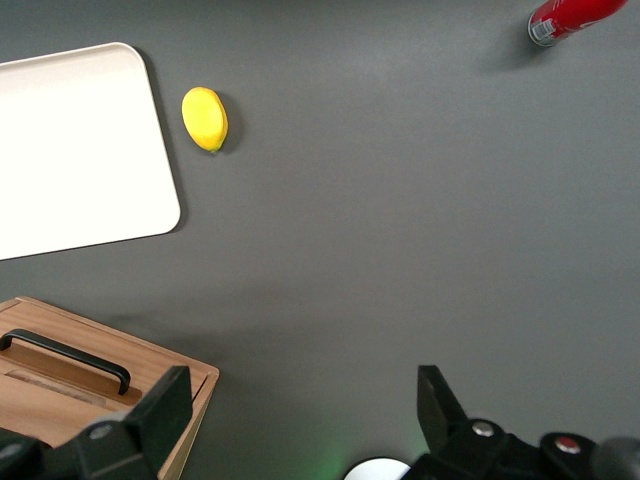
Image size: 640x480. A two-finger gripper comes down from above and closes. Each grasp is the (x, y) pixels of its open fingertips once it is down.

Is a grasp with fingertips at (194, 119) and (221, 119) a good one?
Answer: No

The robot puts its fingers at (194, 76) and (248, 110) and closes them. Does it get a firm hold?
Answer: No

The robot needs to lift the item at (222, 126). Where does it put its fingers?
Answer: [[182, 125], [234, 117]]

